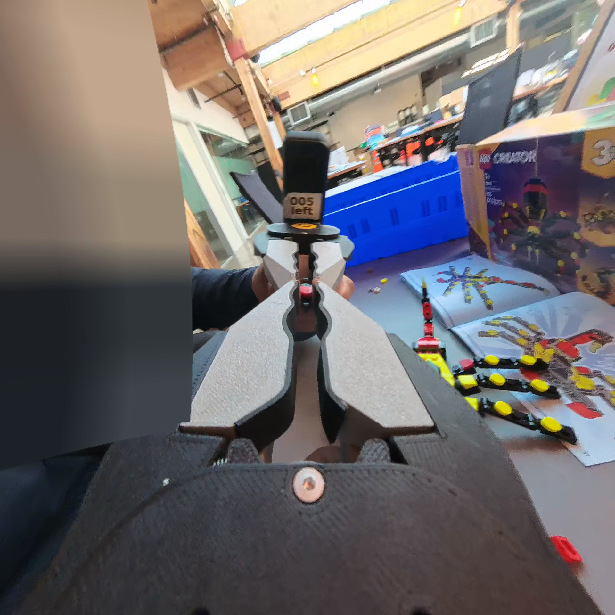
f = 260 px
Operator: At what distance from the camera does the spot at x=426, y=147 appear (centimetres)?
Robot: 424.1 cm
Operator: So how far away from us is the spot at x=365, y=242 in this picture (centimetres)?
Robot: 43.8 cm
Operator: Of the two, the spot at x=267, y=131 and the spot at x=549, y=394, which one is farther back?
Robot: the spot at x=267, y=131
